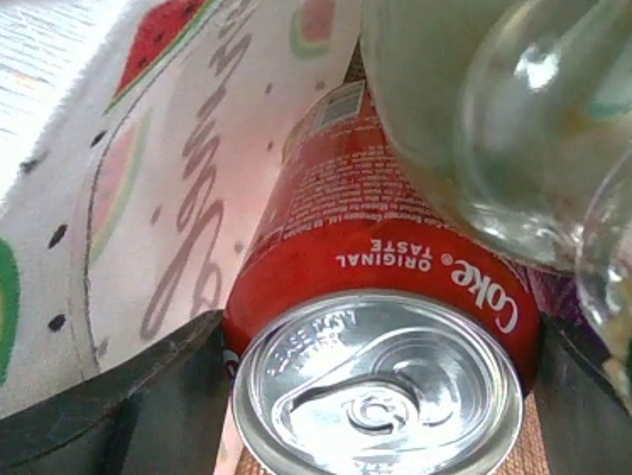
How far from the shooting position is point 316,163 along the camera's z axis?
14.6 cm

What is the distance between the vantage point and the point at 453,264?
0.116 metres

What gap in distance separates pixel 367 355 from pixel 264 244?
31 mm

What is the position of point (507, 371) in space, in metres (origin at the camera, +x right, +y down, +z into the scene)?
(0.035, 0.024, 0.117)

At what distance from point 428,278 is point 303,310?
0.074ft

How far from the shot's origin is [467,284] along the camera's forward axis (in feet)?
0.378

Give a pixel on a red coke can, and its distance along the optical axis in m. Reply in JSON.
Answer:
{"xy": [365, 416], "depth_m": 0.123}

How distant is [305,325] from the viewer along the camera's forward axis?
0.387ft

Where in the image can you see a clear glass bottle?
(602, 53)

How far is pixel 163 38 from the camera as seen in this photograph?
70 mm

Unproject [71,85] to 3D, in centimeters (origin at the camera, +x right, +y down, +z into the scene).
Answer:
(-2.2, -1.4, 6.4)

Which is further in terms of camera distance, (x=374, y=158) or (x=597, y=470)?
(x=374, y=158)

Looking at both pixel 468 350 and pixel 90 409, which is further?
pixel 468 350

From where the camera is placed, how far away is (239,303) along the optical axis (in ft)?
0.426

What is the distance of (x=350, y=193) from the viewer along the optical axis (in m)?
0.129

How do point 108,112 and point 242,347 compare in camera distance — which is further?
point 242,347

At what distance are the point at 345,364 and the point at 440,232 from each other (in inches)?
1.16

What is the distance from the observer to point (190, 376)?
12.1cm

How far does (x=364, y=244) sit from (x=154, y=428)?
1.80 inches
